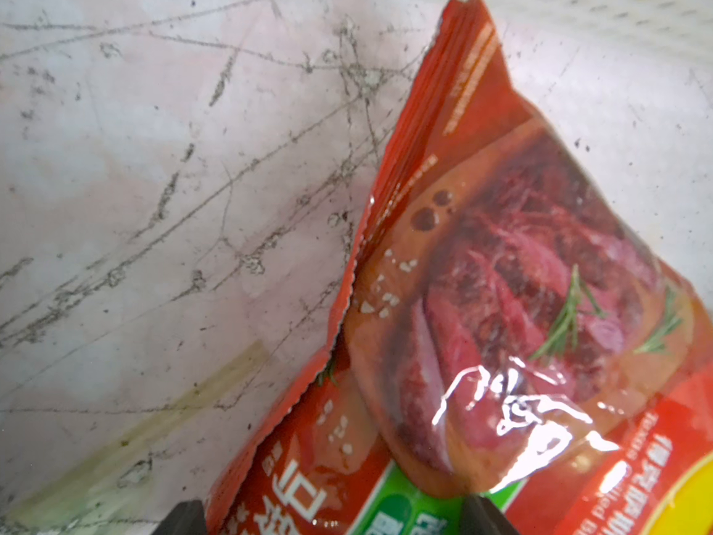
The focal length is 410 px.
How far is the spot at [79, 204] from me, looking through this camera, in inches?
4 inches
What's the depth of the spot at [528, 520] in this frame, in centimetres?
10 centimetres
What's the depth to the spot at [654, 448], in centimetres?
10 centimetres
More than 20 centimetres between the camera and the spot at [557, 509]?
no
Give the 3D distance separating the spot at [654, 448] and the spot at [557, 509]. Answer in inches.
1 inch
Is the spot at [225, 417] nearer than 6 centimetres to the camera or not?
no
